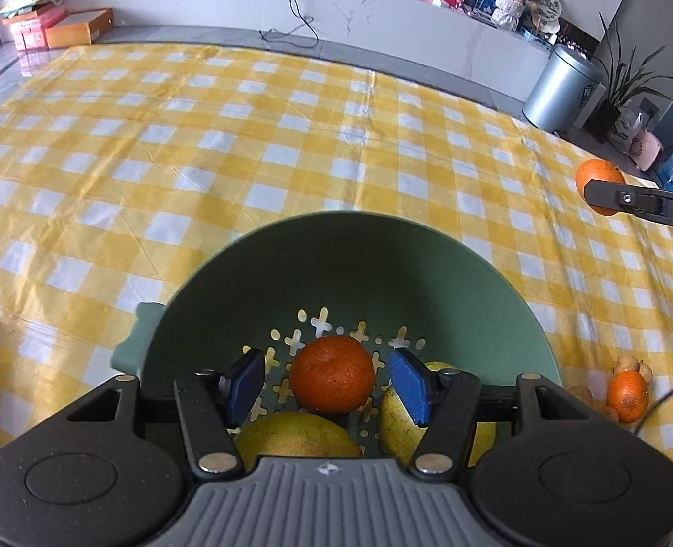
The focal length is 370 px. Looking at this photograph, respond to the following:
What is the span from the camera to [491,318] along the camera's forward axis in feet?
0.647

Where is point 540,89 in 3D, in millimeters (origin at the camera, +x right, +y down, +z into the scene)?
(923, -823, 1317)

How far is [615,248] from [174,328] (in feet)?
1.580

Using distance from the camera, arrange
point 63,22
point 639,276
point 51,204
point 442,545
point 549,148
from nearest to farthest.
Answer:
point 442,545 < point 51,204 < point 639,276 < point 549,148 < point 63,22

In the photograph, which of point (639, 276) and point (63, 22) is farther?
point (63, 22)

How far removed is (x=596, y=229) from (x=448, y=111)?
0.814ft

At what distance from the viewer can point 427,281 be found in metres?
0.213

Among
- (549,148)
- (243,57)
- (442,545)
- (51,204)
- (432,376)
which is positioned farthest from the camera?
(549,148)

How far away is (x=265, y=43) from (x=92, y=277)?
57.37 inches

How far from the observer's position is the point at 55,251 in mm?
222

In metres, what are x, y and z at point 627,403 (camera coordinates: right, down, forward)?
(0.242, 0.108, 0.219)

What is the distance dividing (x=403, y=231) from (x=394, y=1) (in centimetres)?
153.2

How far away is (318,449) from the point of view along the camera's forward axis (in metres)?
0.147

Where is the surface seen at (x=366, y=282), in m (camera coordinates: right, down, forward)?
(0.018, 0.005, 0.221)

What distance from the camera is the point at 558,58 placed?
45.65 inches

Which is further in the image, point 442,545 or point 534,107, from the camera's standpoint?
point 534,107

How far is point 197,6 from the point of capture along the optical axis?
1.244 meters

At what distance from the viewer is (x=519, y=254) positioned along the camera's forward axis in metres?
0.318

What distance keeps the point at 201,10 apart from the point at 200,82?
1.382 m

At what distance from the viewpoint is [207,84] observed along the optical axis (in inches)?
14.57

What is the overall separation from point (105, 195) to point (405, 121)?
0.324 meters

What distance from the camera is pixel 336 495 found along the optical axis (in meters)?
0.052

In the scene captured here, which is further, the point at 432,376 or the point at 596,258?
the point at 596,258
